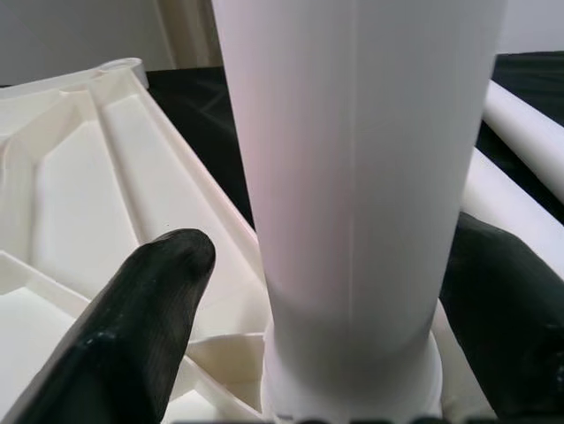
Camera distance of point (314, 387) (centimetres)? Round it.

8

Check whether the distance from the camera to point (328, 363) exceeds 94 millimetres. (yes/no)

no

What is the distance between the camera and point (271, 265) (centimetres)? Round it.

7

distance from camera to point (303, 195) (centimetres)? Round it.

5

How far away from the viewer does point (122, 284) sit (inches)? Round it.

3

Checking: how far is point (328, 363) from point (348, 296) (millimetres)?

19

